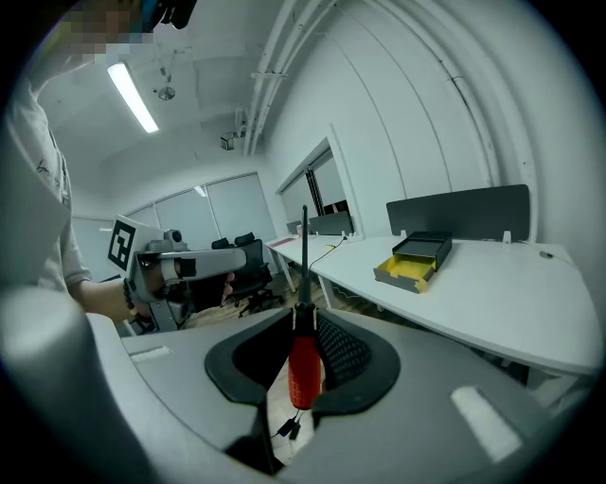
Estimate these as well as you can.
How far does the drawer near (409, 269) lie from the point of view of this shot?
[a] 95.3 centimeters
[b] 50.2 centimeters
[b]
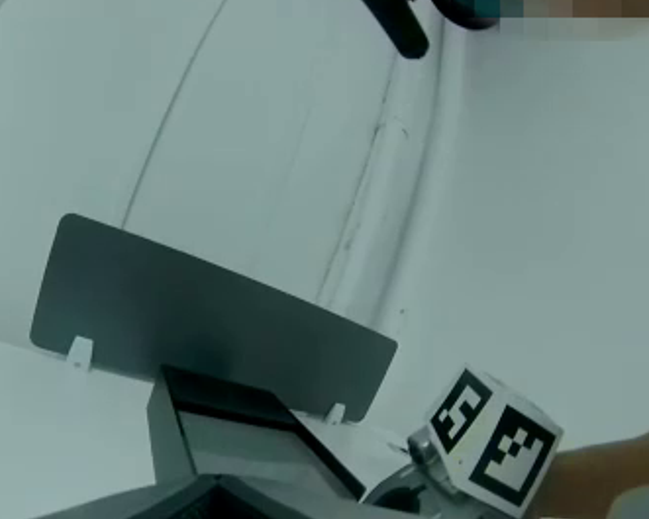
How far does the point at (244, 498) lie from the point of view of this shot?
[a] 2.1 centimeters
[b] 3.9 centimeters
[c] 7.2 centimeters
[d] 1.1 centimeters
[c]
